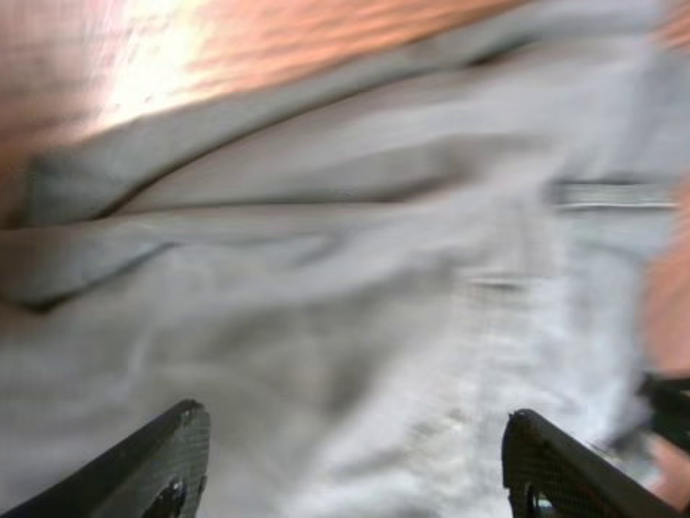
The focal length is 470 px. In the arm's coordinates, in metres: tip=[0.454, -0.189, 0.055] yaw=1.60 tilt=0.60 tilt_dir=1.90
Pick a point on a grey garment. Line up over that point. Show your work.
Grey garment: pixel (337, 253)
Spot straight below the gripper: (248, 322)
Gap right in the image ≈ 0.031 m
Gap up in the image ≈ 0.017 m
Image right, in the arm's axes = (cos(yaw), sin(yaw)) = (cos(1.60), sin(1.60)) = (-0.029, 1.000)
Image up, in the arm's axes = (-sin(yaw), cos(yaw)) = (-1.000, -0.029)
Move = gap right × image right + gap up × image up = 0.031 × (-0.029, 1.000) + 0.017 × (-1.000, -0.029) = (-0.018, 0.031) m
New position = tip + move = (0.454, -0.189) + (-0.018, 0.031) = (0.436, -0.158) m
Distance to move = √((-0.018)² + 0.031²) = 0.036 m
Already lined up (within 0.02 m)? 0.036 ≥ 0.02, so no
